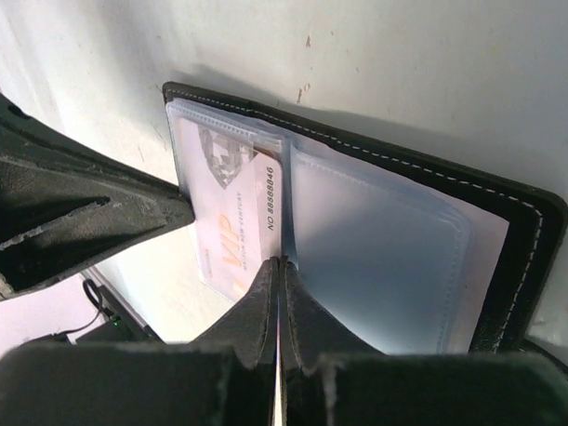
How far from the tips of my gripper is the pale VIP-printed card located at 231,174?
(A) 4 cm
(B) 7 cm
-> A
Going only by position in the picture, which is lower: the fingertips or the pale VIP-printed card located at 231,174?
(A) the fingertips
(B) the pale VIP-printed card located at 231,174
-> A
